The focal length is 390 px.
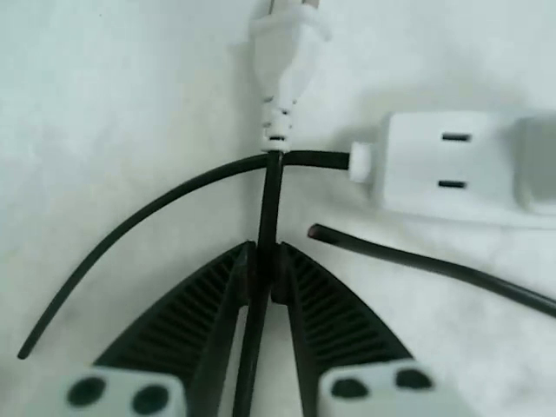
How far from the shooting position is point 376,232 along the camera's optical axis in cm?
12.7

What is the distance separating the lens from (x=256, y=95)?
13.4 centimetres

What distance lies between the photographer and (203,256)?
0.427ft

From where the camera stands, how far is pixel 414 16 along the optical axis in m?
0.13

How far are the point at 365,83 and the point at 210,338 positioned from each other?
0.302ft

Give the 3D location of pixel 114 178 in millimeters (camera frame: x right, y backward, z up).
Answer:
(-56, -139, 9)

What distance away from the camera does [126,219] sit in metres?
0.14

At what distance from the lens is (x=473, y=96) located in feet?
0.41

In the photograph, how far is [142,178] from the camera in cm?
13.8

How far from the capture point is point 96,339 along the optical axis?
135 mm

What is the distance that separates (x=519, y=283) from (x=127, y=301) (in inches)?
4.89

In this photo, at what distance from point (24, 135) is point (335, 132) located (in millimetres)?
113

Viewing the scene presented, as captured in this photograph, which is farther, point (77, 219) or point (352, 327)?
point (77, 219)

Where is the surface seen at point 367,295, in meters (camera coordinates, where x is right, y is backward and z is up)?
(0.030, -0.127, -0.030)

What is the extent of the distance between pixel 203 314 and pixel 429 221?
75mm

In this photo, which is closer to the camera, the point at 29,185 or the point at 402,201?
the point at 402,201

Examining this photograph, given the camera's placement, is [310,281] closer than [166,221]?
Yes

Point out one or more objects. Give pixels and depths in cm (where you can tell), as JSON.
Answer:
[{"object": "outlet socket", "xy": [451, 161]}, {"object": "white plug", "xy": [286, 51], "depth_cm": 13.0}]
